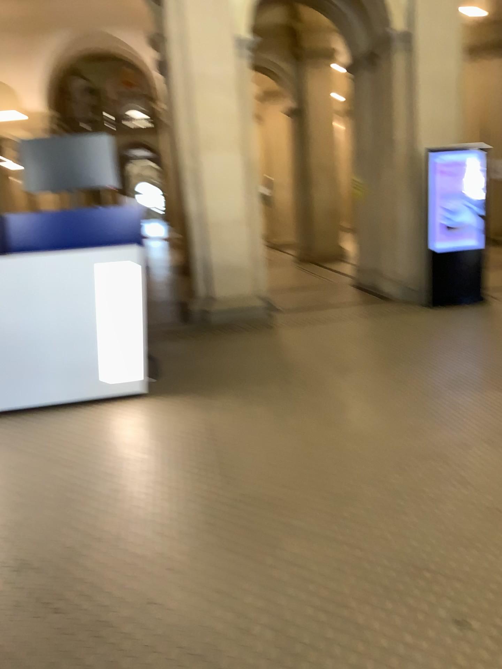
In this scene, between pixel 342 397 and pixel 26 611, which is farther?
pixel 342 397

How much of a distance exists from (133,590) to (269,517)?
684 millimetres

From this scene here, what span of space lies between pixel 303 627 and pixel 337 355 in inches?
127

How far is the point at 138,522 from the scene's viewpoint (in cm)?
259

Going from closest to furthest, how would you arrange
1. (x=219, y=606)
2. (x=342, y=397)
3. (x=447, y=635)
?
(x=447, y=635) < (x=219, y=606) < (x=342, y=397)

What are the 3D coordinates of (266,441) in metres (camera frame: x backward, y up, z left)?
(-3.33, -0.65, -0.09)

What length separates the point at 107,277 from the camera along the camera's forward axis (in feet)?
13.5

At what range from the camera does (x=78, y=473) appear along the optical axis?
3.13 metres

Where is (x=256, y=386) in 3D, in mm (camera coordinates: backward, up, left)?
(-4305, -417, -32)

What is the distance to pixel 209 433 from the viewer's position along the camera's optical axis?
3512 mm

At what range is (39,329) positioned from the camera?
4.09 meters

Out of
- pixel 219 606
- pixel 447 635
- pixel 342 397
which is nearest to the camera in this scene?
pixel 447 635

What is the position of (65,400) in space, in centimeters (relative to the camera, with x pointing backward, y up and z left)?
(-426, -51, 142)

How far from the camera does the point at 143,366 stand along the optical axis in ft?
14.3

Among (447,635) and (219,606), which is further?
(219,606)

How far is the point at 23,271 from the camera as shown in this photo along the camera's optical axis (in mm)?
3986

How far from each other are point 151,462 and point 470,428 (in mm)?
1862

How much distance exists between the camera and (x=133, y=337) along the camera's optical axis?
4.25 m

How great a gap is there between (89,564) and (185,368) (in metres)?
2.66

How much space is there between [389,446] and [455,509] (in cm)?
67

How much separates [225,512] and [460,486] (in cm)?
113

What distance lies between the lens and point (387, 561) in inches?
85.5
